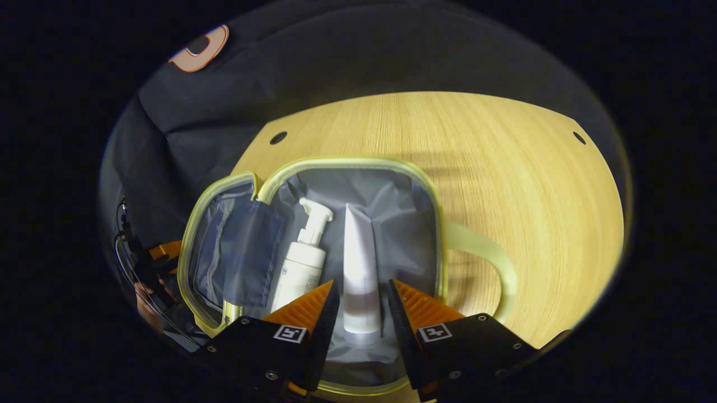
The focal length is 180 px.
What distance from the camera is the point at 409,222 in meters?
0.182

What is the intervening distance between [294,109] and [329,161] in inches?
13.87

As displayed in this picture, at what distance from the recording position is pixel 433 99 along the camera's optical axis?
0.309 meters

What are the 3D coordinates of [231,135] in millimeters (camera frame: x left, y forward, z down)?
(407, 418, -255)

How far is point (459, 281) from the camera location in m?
0.163

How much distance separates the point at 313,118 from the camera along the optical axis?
1.245ft

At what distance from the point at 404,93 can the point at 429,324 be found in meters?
0.468

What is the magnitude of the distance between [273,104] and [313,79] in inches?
5.66

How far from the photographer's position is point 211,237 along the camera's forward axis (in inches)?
9.64

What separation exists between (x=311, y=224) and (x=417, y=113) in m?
0.306

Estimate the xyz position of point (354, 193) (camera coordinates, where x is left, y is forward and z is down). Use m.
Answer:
(0.006, 0.209, -0.018)

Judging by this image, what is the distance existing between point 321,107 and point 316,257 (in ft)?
1.369

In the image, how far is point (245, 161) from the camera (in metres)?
0.393

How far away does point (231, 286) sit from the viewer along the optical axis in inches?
5.73

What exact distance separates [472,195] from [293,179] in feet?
0.766

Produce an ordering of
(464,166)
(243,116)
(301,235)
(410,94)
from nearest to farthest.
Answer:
(301,235) < (464,166) < (410,94) < (243,116)

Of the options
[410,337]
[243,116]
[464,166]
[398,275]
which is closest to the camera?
[410,337]

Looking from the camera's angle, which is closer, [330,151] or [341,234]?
[341,234]

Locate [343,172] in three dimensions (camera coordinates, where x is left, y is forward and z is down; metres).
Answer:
(0.019, 0.196, -0.043)

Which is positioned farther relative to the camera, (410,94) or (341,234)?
(410,94)

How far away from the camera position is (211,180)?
455 millimetres

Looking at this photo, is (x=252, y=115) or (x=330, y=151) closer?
(x=330, y=151)

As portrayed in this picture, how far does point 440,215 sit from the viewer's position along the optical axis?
0.449ft
